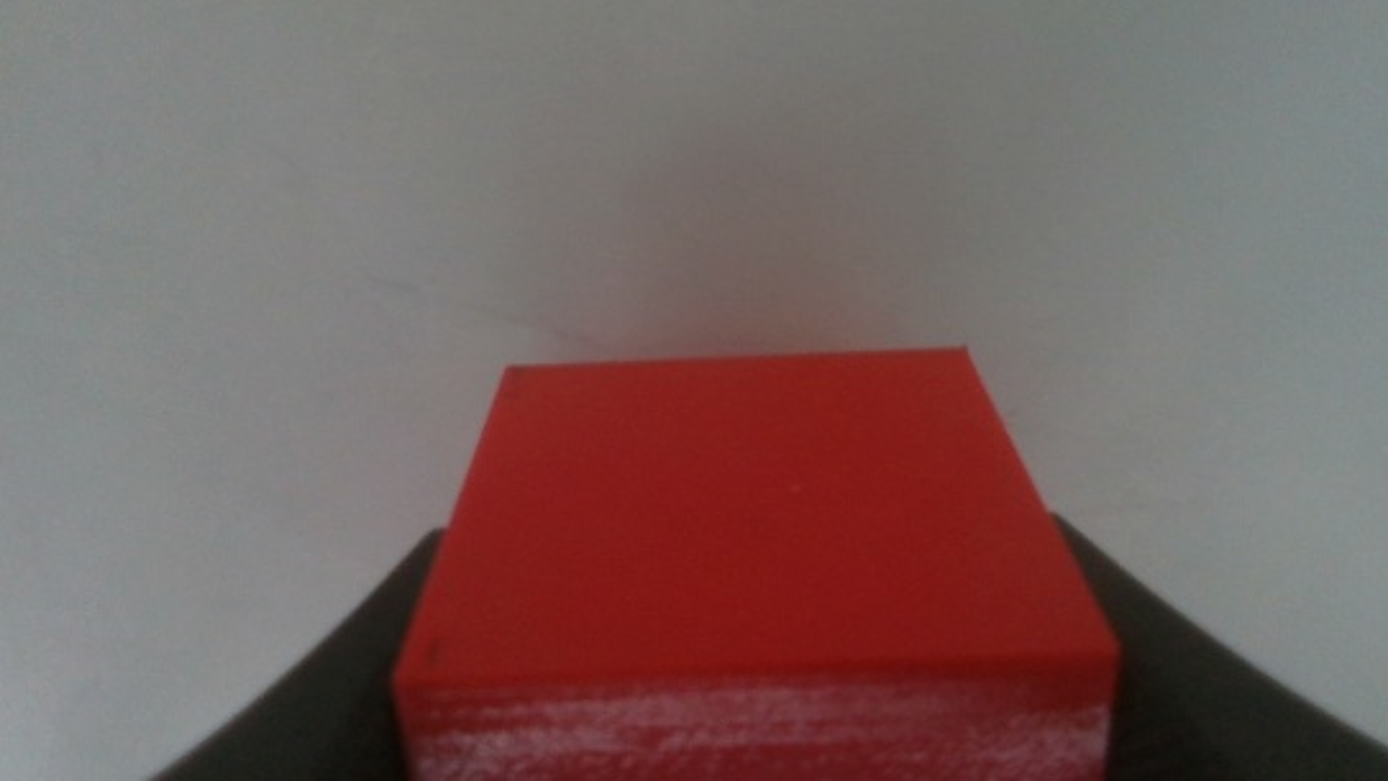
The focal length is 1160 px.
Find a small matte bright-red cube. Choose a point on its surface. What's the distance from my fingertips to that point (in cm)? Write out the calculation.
Where the fingertips would meet: pixel (768, 604), depth ~ 11.9 cm
Small matte bright-red cube: pixel (756, 590), depth ~ 8.9 cm
Forward = object depth - fingertip depth = 8.9 - 11.9 = -3.0 cm
Right of the fingertips ~ -0.2 cm
Down from the fingertips ~ -0.8 cm
Distance = sqrt(forward**2 + right**2 + down**2) = sqrt((-3.0)**2 + (-0.2)**2 + (-0.8)**2) = 3.1 cm
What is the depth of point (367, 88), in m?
0.129
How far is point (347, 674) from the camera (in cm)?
8.8
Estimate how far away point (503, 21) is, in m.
0.128
